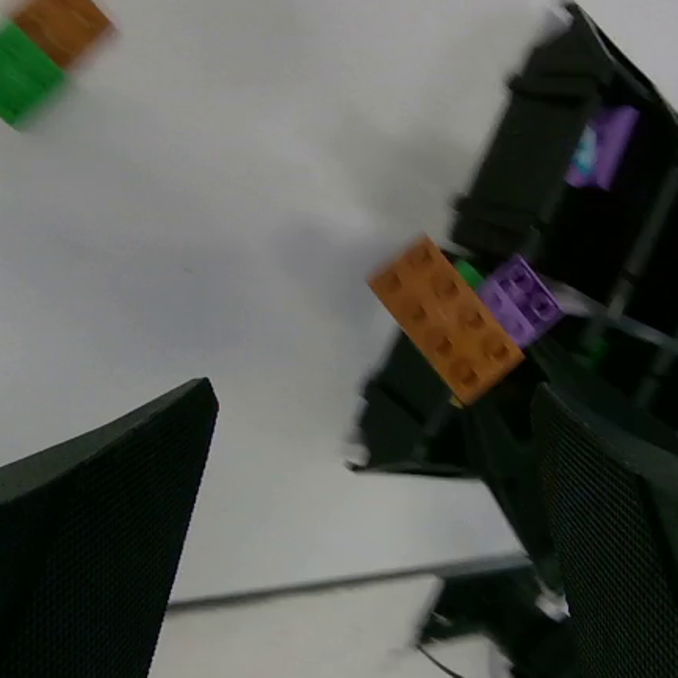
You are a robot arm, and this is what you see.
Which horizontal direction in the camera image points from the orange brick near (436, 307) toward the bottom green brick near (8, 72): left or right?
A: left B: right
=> A
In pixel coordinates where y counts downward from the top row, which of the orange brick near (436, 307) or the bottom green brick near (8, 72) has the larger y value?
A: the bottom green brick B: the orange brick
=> B
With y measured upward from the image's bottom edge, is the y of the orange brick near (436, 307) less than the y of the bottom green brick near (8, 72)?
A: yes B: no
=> A
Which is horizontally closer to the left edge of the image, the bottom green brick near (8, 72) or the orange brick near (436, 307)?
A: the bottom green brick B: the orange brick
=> A
